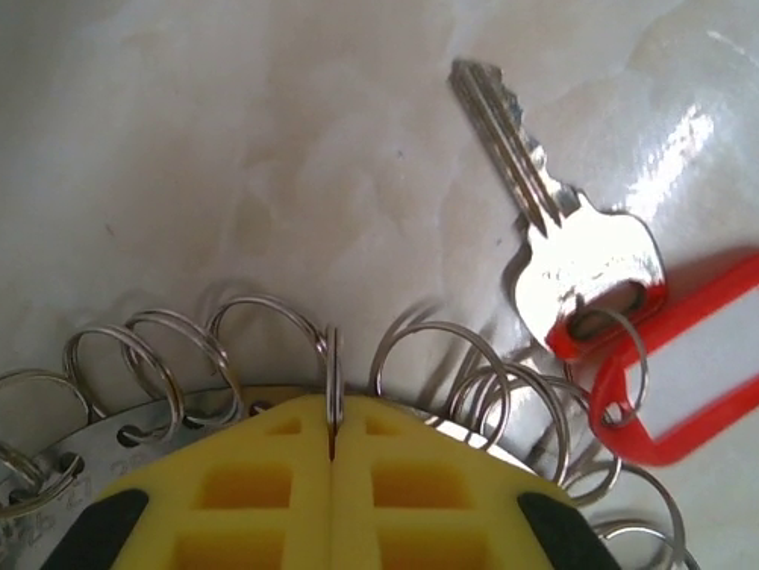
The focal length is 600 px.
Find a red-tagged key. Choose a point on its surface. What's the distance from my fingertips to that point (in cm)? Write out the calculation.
Where the fingertips would meet: pixel (332, 428), depth ≈ 9.4 cm
Red-tagged key: pixel (740, 338), depth ≈ 9.7 cm
Ahead = object depth - fingertip depth = 9.7 - 9.4 = 0.3 cm
Right of the fingertips ≈ 6.7 cm
Down from the fingertips ≈ -1.3 cm
Total distance = √(ahead² + right² + down²) = √(0.3² + 6.7² + (-1.3)²) = 6.8 cm
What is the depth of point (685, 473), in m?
0.108
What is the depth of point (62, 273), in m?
0.099
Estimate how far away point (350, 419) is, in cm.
8.3
